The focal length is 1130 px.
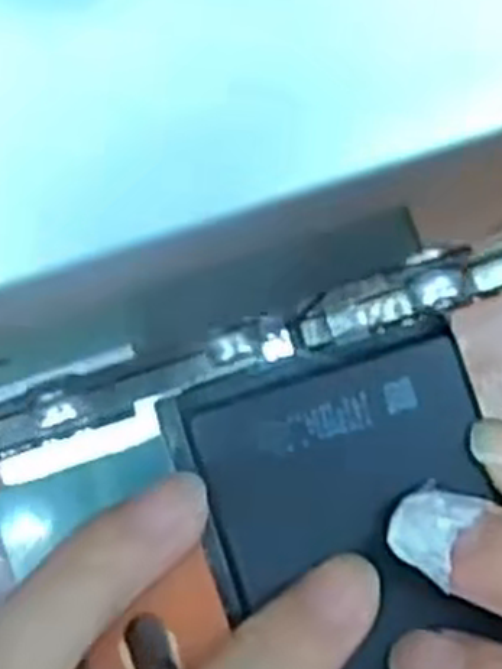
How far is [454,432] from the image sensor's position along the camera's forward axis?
189mm

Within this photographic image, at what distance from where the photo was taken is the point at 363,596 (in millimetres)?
177

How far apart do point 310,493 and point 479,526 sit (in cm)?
2.8

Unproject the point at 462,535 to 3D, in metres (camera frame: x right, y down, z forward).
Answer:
(0.032, 0.031, 0.174)

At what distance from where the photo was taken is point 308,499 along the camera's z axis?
18.4 centimetres

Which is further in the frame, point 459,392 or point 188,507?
point 459,392

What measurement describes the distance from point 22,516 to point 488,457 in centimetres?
7.6

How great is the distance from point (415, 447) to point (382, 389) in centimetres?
1.1

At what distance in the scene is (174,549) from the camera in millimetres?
166

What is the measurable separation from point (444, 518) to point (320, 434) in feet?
0.08

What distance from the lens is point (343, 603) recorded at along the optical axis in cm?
17.4

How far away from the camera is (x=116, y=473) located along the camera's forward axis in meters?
0.18

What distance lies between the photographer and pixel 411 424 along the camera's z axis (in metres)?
0.19

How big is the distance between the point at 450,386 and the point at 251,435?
3.5cm

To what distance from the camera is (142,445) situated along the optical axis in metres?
0.18

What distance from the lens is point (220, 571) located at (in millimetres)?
178

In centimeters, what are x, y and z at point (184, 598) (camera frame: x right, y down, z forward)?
(-1.0, 4.1, 17.3)

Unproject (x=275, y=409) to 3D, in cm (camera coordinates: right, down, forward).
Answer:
(0.4, 1.3, 18.6)

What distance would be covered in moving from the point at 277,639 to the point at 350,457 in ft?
0.11
